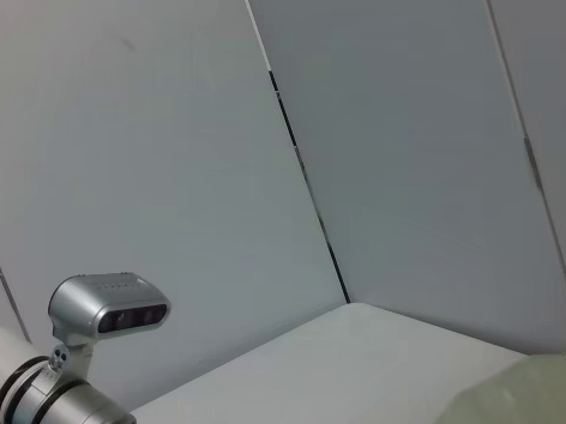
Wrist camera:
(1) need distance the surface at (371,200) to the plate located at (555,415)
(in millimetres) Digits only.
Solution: 360
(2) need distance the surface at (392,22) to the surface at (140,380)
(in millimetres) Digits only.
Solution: 525
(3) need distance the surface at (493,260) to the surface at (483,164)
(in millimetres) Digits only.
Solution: 102
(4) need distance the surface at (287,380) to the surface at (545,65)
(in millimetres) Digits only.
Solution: 449
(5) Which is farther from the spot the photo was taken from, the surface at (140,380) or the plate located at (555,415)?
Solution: surface at (140,380)
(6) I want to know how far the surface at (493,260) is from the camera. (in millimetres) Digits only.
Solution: 711
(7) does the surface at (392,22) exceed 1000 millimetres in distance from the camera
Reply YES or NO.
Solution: NO.
